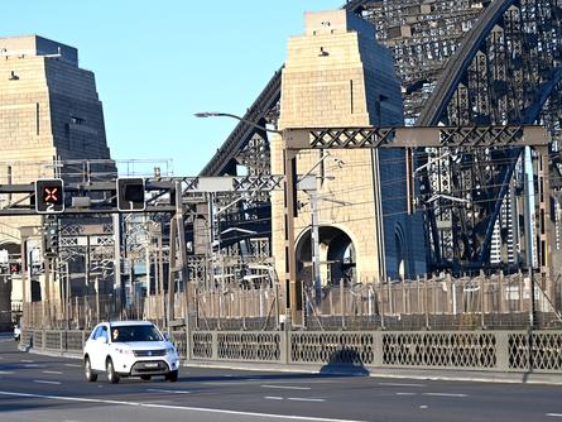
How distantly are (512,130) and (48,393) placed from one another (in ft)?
78.4

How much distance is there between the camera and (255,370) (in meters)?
50.2

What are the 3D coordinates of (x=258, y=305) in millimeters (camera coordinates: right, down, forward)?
(-878, 3634, 57761)

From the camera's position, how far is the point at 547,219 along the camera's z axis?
5335 cm

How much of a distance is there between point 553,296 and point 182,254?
22.1 metres

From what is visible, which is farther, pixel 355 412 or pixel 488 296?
pixel 488 296

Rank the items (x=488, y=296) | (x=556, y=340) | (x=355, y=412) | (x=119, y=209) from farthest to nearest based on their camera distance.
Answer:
(x=119, y=209)
(x=488, y=296)
(x=556, y=340)
(x=355, y=412)

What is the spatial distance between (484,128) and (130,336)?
17.7 metres

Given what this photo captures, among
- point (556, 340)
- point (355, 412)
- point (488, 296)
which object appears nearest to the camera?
point (355, 412)

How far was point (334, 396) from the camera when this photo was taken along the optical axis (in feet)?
109

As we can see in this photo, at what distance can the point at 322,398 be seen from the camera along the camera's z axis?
32289mm

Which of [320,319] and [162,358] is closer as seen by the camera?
[162,358]

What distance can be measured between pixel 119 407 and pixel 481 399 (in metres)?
7.51

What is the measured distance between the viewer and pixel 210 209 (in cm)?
7352

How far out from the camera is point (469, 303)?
48848 mm

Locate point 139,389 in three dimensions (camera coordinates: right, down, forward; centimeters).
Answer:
(-366, 462, 3875)

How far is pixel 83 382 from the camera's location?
145ft

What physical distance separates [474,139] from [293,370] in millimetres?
12561

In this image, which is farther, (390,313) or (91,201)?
(91,201)

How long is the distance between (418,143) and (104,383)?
695 inches

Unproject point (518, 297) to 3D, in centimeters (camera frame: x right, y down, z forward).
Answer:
(733, 267, 4615)

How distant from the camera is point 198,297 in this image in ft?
206

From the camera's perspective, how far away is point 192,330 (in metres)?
58.8
